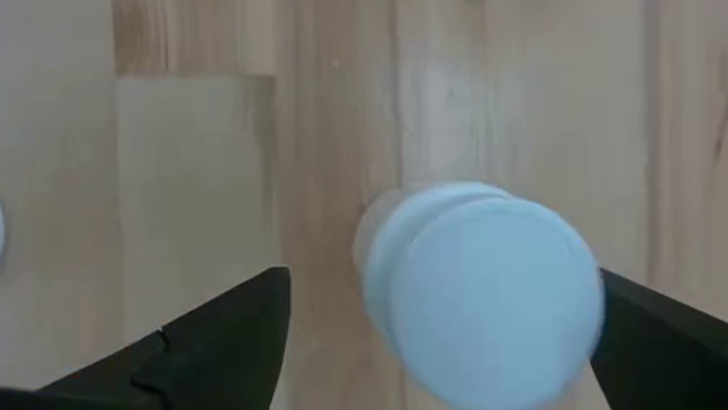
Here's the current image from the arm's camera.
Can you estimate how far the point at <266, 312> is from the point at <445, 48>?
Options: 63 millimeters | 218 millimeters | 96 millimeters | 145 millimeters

96 millimeters

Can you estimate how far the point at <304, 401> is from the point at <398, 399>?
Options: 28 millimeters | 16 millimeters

28 millimeters

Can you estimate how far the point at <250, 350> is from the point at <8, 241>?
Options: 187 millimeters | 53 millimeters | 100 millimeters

100 millimeters

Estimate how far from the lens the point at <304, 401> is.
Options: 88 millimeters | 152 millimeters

152 millimeters

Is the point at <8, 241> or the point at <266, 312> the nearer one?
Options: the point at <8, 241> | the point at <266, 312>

the point at <266, 312>

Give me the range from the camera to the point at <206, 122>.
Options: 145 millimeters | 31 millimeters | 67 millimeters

145 millimeters

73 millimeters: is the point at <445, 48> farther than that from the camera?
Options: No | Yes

Yes

